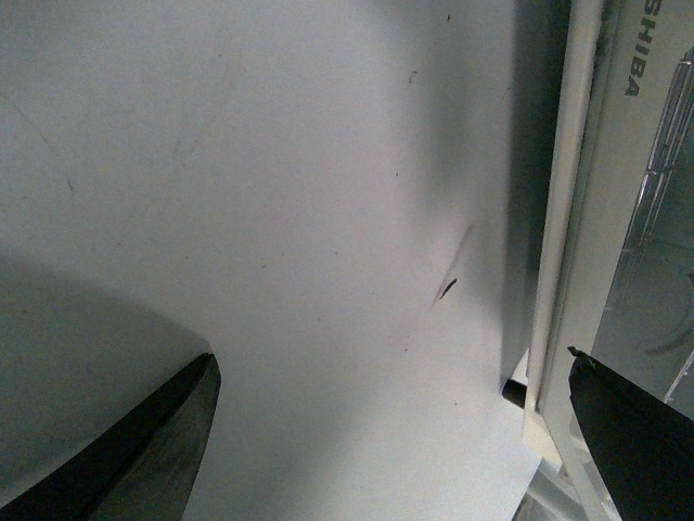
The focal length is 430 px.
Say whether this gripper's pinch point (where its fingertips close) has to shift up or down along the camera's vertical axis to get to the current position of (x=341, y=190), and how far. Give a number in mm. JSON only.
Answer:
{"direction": "up", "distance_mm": 41}

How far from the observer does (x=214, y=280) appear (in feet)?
0.305

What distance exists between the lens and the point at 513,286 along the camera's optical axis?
0.270 m

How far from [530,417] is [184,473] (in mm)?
277

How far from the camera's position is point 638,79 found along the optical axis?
133mm

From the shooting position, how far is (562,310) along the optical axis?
0.216 m

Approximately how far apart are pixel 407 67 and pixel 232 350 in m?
0.088

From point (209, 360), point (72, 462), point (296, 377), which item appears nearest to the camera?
point (72, 462)

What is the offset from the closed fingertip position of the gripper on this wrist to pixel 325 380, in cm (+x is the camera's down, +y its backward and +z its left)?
(1.5, -3.6, 1.5)

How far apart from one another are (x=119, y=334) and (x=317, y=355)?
0.061 m

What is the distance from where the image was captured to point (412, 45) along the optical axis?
0.117 meters

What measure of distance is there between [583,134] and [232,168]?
132 mm

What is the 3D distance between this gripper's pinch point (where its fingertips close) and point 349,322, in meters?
0.037

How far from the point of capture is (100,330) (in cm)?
7.8

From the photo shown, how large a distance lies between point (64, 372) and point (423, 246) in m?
0.117

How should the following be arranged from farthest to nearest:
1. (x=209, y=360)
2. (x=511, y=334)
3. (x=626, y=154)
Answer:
(x=511, y=334) > (x=626, y=154) > (x=209, y=360)

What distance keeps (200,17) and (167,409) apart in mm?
68

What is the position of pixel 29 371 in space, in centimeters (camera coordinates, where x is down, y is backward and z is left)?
(1.8, -7.2, 5.3)

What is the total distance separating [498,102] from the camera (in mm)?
169

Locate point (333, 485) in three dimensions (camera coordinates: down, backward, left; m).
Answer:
(0.084, -0.166, 0.005)

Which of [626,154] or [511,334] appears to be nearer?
[626,154]

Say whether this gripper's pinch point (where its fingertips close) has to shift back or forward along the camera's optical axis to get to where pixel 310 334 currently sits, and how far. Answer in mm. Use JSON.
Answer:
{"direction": "forward", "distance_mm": 22}

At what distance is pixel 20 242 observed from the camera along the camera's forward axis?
6.5 cm

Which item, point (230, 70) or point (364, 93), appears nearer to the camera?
point (230, 70)

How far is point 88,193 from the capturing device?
0.069 meters

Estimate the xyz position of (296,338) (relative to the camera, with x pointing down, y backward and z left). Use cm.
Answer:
(2.0, -11.9, 1.4)
